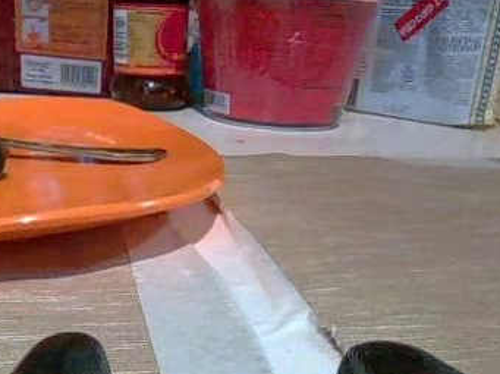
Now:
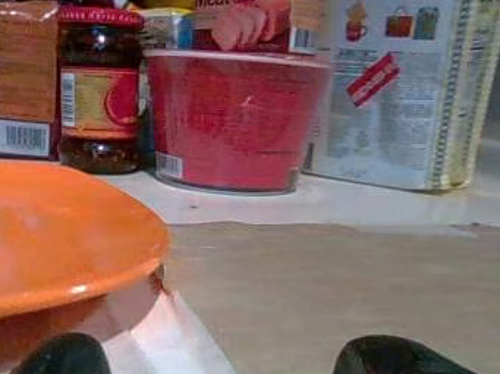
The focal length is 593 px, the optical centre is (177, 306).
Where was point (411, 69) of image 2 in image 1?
[461, 1]
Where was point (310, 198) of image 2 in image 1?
[353, 133]
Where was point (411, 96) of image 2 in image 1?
[459, 29]
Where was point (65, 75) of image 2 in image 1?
[117, 12]
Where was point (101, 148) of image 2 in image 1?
[152, 85]
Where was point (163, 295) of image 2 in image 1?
[219, 214]
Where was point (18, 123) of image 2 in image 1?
[72, 61]
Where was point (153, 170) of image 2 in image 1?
[200, 107]
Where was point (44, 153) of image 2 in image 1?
[97, 90]
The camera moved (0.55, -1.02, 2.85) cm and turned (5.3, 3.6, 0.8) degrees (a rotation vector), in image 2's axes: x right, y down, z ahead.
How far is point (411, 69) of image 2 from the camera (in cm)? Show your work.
In image 1: (461, 1)
Lens distortion: small
With the camera's turn undone = (461, 1) rotated by (-5.3, -3.6, -0.8) degrees = (402, 71)
Parallax in x = 402 - 411 = -9 px, too small to triangulate
Depth by eye: about 40.5 cm
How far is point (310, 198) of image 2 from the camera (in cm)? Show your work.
In image 1: (353, 133)
Lens distortion: small
With the camera's turn undone = (353, 133) rotated by (-5.3, -3.6, -0.8) degrees = (308, 191)
Parallax in y = 191 - 198 = -7 px, too small to triangulate
Depth by eye: about 38.8 cm
